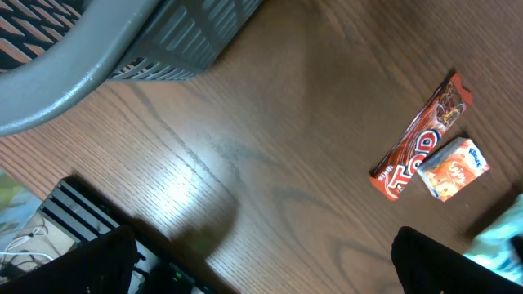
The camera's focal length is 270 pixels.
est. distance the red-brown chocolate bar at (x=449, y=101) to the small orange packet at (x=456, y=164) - 8.1 centimeters
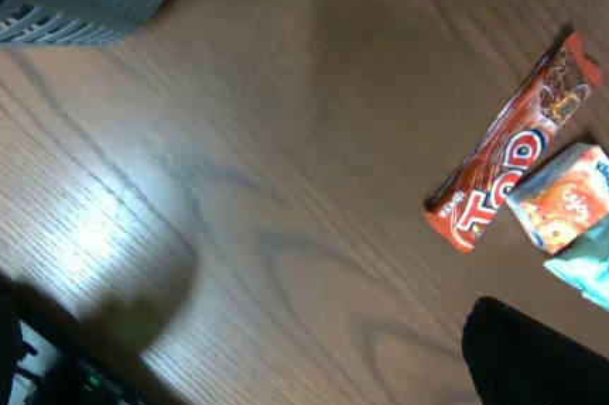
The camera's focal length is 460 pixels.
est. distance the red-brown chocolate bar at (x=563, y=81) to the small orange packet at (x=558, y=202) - 9.0 centimeters
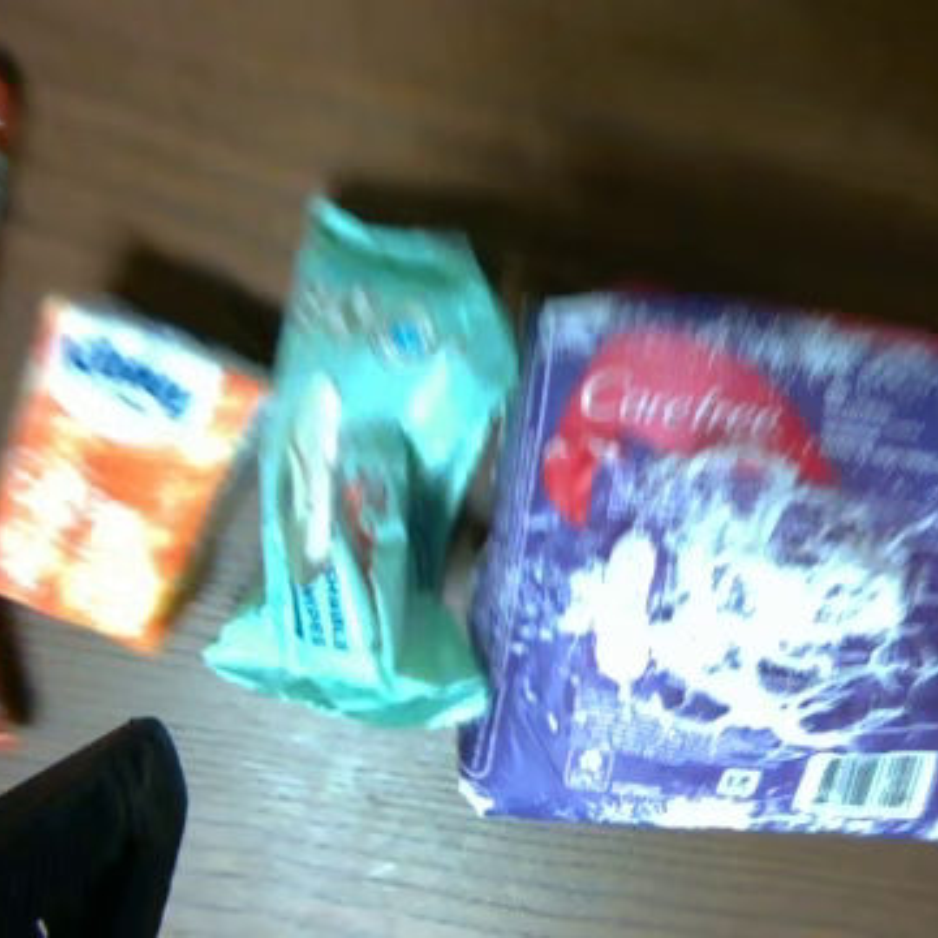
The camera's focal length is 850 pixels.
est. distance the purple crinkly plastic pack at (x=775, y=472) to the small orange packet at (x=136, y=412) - 14.2 centimeters
